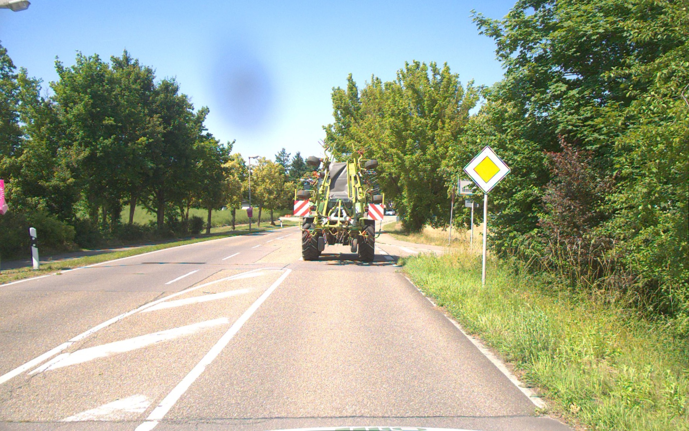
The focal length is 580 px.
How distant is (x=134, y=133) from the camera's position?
3557cm

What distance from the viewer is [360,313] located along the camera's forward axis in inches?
350

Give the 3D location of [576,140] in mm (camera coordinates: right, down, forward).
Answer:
(3689, -1106, 9461)

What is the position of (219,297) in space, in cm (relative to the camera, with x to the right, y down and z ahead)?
(-234, 146, 1035)

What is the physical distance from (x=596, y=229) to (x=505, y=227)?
716 cm

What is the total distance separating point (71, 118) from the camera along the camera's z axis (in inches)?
1186

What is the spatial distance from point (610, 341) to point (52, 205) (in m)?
30.0

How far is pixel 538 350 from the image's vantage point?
5659 millimetres

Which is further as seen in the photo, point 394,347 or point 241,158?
point 241,158

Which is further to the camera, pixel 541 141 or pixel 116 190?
pixel 116 190

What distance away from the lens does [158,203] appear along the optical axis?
146 ft

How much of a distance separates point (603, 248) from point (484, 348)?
270 centimetres

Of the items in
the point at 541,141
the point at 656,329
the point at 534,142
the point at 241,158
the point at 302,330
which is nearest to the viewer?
the point at 656,329

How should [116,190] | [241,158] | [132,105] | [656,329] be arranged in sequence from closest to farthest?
[656,329] < [132,105] < [116,190] < [241,158]

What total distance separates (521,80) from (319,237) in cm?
703

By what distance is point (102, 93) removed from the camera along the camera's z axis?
31.4m

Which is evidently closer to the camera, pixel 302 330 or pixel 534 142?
pixel 302 330

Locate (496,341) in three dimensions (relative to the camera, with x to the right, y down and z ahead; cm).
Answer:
(166, 140, 658)

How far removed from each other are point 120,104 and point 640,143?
108 feet

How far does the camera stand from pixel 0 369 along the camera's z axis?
18.5 feet

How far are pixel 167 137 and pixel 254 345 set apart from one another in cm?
3219

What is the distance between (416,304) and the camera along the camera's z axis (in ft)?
31.8

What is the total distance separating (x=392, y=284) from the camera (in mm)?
12338
